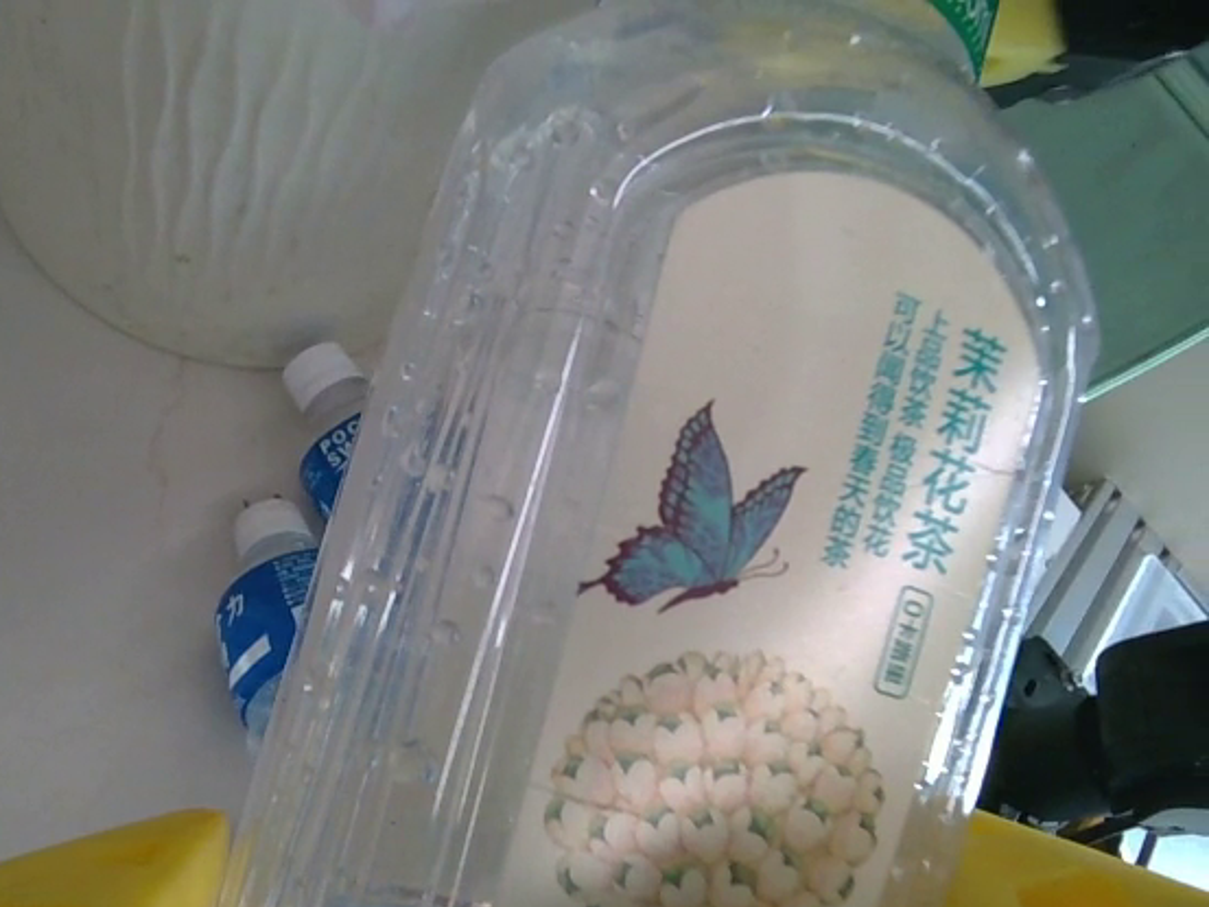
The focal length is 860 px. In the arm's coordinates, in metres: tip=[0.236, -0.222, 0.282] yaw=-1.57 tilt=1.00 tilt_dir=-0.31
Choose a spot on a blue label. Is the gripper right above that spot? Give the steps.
Blue label: at (263, 606)
Where the gripper would land: (524, 843)
Error right in the image ≈ -0.006 m
Error up in the image ≈ 0.103 m
Image right, in the arm's axes = (cos(yaw), sin(yaw)) = (cos(-1.57), sin(-1.57)) = (0.001, -1.000)
Image up, in the arm's axes = (-sin(yaw), cos(yaw)) = (1.000, 0.001)
Move = error right * image right + error up * image up = -0.006 * (0.001, -1.000) + 0.103 * (1.000, 0.001) = (0.103, 0.006) m
New position = tip + move = (0.236, -0.222) + (0.103, 0.006) = (0.339, -0.216) m
Length of the move = sqrt(0.103^2 + 0.006^2) = 0.103 m
Lined up (within 0.02 m)? 0.103 >= 0.02, so no
